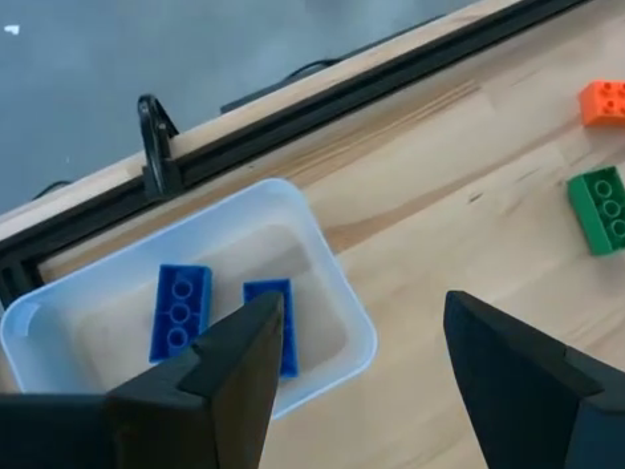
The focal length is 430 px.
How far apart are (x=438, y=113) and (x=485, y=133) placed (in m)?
0.042

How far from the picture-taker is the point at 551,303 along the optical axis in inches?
12.56

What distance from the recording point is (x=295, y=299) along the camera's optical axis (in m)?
0.315

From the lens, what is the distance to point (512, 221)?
0.332m

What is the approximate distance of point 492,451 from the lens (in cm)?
8.1

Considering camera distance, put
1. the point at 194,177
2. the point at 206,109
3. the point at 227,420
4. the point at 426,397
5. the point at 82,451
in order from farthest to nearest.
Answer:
the point at 206,109 > the point at 194,177 > the point at 426,397 > the point at 227,420 > the point at 82,451

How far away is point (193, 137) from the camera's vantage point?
1.100ft

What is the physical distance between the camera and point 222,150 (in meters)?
0.325

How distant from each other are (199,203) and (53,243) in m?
0.102

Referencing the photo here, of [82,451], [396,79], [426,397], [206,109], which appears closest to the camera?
[82,451]

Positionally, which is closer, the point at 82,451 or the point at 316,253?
the point at 82,451

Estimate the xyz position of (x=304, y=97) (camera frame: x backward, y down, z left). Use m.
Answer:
(-0.342, -0.108, 0.006)

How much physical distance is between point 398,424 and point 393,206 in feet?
0.521

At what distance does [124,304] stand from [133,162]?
0.107 metres

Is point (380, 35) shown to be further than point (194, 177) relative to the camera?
Yes

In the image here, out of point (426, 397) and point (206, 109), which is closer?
point (426, 397)

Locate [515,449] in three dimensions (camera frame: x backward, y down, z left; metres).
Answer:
(-0.073, 0.038, -0.036)

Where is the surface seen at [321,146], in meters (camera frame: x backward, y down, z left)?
(-0.341, -0.069, -0.008)

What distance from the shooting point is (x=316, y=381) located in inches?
11.90

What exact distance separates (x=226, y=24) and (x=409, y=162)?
121.4cm

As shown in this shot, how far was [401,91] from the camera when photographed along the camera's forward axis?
0.354 m

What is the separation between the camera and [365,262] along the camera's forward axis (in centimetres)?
32.2

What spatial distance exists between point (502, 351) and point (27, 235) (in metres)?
0.325
